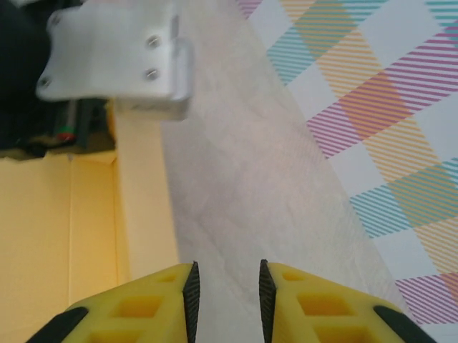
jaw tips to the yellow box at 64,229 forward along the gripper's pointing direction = 12.3 cm
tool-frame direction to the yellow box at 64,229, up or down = down
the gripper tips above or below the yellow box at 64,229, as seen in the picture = below
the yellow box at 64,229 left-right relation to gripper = left
